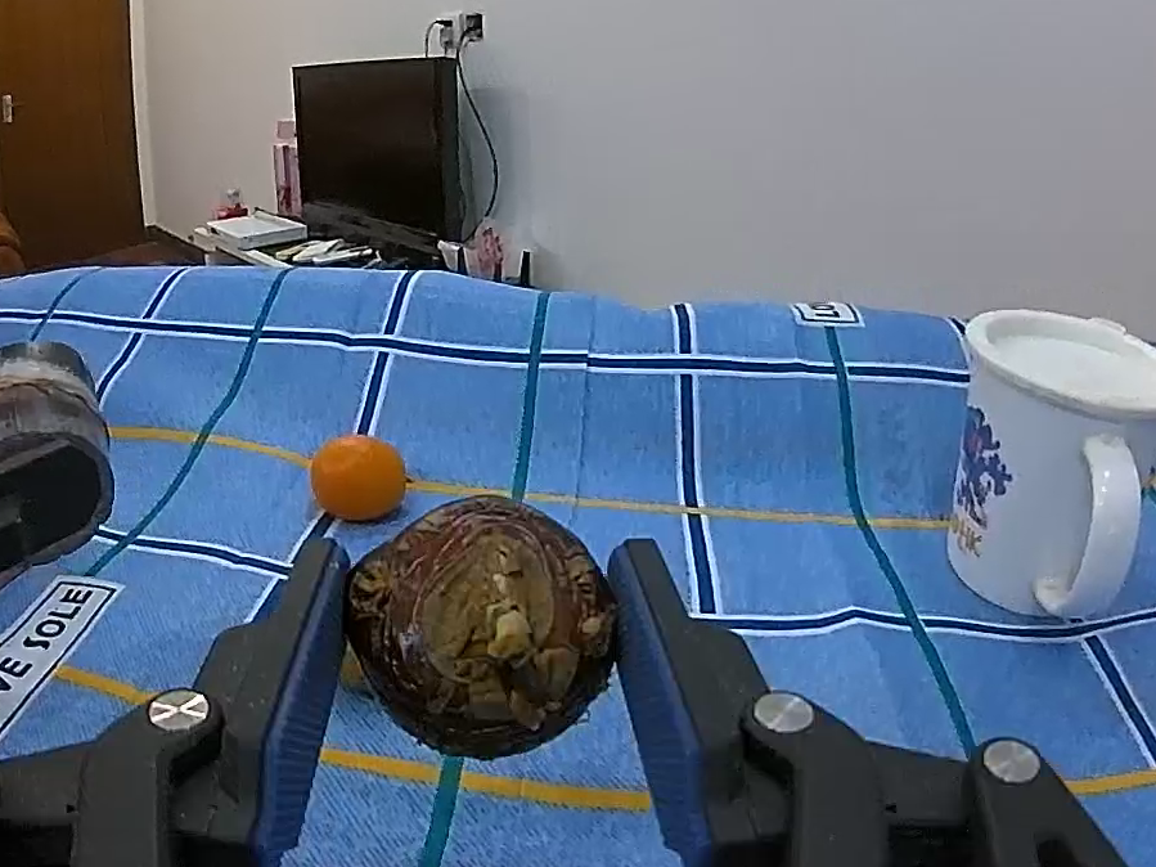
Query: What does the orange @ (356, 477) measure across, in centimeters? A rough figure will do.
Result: Approximately 4 centimeters
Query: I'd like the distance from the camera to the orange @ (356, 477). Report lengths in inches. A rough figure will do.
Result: Approximately 13 inches
